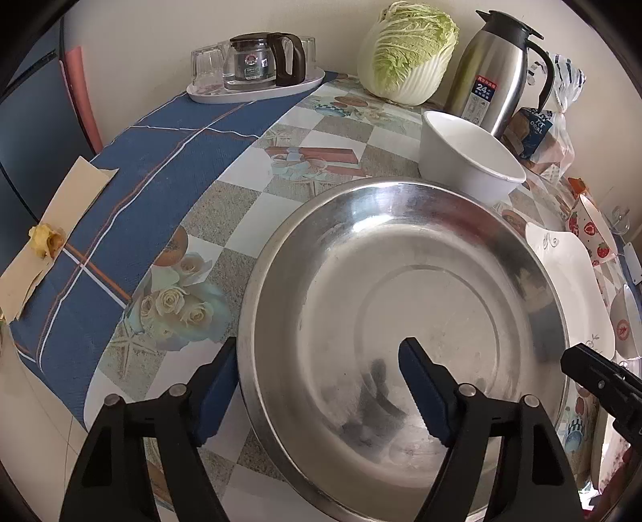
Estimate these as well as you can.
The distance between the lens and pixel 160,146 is 9.0 in.
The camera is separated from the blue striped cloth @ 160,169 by 8.1 in.
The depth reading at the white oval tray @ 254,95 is 11.5 in.
